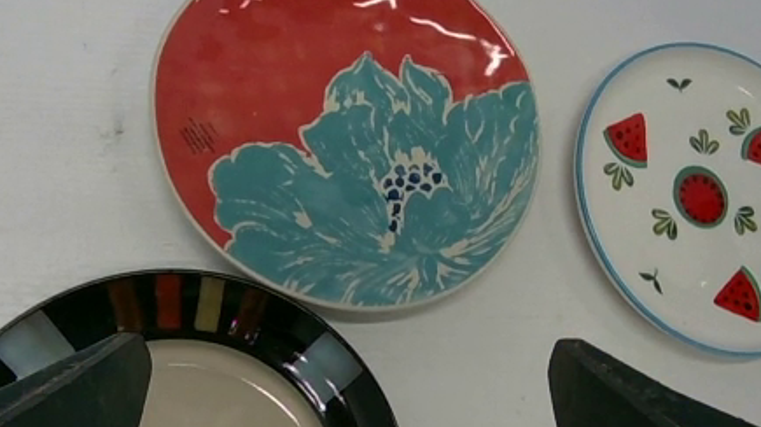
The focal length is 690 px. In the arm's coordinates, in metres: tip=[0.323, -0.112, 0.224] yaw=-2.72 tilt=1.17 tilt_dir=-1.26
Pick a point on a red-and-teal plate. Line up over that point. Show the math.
Red-and-teal plate: pixel (347, 121)
Going straight down, the gripper lands at: (254, 412)
Error right in the picture ≈ 0.041 m
Error up in the picture ≈ 0.159 m
Picture right, in the arm's axes = (cos(yaw), sin(yaw)) = (cos(-2.72), sin(-2.72)) = (-0.912, -0.409)
Picture up, in the arm's axes = (-sin(yaw), cos(yaw)) = (0.409, -0.912)
Move = error right * picture right + error up * picture up = 0.041 * (-0.912, -0.409) + 0.159 * (0.409, -0.912) = (0.028, -0.162) m
Target = tip + move = (0.323, -0.112) + (0.028, -0.162) = (0.351, -0.274) m
Distance to move = sqrt(0.028^2 + (-0.162)^2) = 0.164 m
Already lined up (within 0.02 m)? 0.164 >= 0.02, so no
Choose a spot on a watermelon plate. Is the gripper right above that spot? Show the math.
Watermelon plate: pixel (714, 200)
Going straight down, the gripper lands at: (254, 412)
Error right in the picture ≈ 0.283 m
Error up in the picture ≈ 0.139 m
Picture right, in the arm's axes = (cos(yaw), sin(yaw)) = (cos(-2.72), sin(-2.72)) = (-0.912, -0.409)
Picture up, in the arm's axes = (-sin(yaw), cos(yaw)) = (0.409, -0.912)
Move = error right * picture right + error up * picture up = 0.283 * (-0.912, -0.409) + 0.139 * (0.409, -0.912) = (-0.201, -0.243) m
Target = tip + move = (0.323, -0.112) + (-0.201, -0.243) = (0.122, -0.355) m
Distance to move = sqrt((-0.201)^2 + (-0.243)^2) = 0.315 m
Lined up (within 0.02 m)? 0.315 >= 0.02, so no
